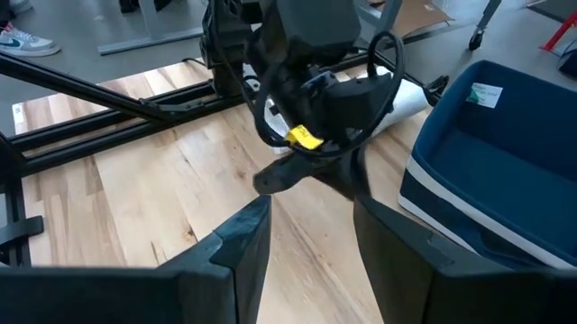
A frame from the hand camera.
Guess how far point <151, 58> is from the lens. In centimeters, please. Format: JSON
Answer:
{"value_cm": 185.7}
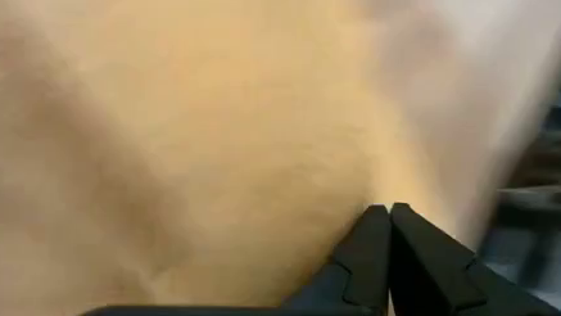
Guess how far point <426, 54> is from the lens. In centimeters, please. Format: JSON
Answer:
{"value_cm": 21.0}
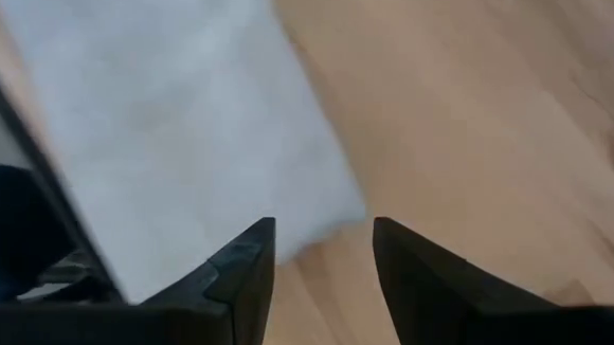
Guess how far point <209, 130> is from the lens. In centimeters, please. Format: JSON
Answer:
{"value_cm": 20.5}
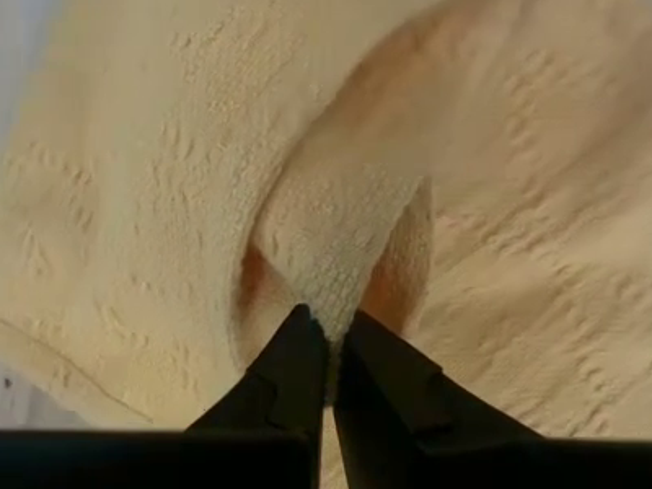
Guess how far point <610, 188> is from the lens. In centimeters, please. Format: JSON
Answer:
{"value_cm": 18.8}
